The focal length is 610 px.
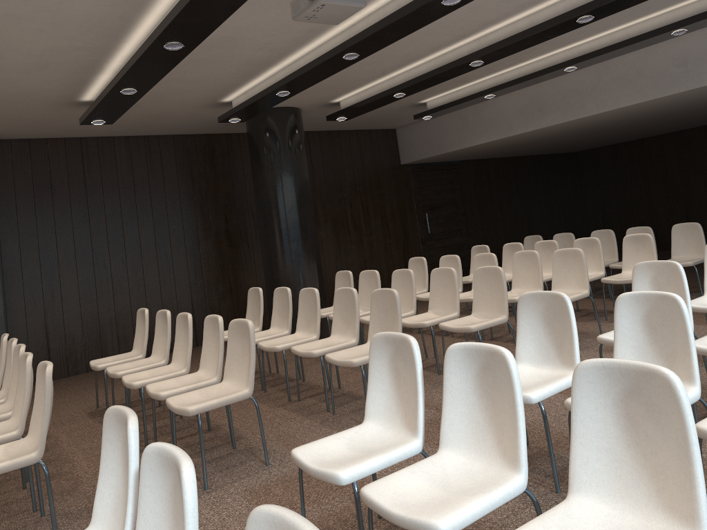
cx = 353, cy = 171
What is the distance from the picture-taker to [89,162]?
27.5 ft

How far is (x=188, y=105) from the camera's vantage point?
24.3 feet

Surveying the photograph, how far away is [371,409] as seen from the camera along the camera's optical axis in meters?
2.91

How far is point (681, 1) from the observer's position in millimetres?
5902

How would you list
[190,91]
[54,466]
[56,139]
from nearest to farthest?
[54,466], [190,91], [56,139]

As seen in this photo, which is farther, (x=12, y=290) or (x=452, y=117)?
(x=452, y=117)

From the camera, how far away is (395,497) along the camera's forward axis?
6.97 ft

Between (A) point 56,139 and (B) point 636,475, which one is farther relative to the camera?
(A) point 56,139

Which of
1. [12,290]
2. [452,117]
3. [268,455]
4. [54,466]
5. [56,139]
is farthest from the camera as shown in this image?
[452,117]

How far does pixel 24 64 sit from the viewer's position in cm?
512

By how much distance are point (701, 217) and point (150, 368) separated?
1134 centimetres

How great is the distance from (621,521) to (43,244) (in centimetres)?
781

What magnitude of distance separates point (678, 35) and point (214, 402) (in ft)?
18.8

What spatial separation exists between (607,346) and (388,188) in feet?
19.8

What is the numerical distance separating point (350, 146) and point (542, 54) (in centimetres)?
440

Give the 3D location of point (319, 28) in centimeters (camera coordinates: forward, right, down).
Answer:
(525, -30, -124)

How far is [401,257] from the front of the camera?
11.2 m

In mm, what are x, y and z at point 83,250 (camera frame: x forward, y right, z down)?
(8164, -3637, 1060)

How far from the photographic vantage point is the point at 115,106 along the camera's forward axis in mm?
6027

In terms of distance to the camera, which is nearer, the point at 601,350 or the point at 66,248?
the point at 601,350

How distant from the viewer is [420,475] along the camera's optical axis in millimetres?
2266

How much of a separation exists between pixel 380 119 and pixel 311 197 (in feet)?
8.08

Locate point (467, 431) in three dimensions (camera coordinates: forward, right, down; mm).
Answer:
(2391, 451, 1028)
